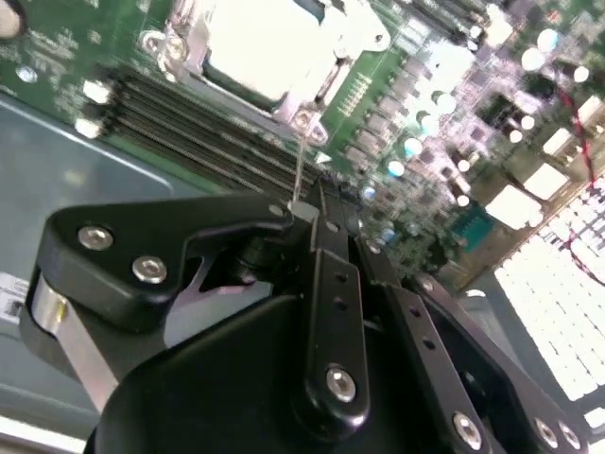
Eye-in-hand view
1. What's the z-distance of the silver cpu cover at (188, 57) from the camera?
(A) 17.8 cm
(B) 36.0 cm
(A)
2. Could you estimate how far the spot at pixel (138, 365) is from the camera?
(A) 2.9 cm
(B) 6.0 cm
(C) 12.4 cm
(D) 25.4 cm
(B)
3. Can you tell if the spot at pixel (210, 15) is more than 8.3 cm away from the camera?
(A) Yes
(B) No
(A)
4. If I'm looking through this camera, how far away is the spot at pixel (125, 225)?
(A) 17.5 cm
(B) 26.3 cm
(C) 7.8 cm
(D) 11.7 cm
(C)
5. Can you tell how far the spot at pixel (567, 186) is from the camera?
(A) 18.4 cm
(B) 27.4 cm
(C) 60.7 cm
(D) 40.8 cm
(A)
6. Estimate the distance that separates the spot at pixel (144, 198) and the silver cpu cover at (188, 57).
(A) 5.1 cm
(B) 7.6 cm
(B)
